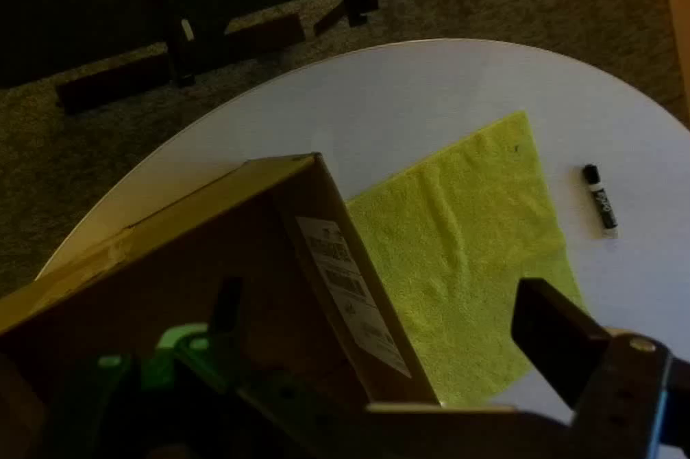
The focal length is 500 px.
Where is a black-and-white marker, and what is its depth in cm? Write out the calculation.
Location: (601, 198)
Edges: (587, 164), (612, 233)
Span in pixels = √((612 − 587)² + (233 − 164)²) = 73 px
True span ≈ 11.4 cm
Distance = focal length × true span ÷ span in pixels = 500 × 11.4 ÷ 73 = 78.1 cm
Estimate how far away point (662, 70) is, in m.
1.674
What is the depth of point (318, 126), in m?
0.631
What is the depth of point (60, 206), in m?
1.278
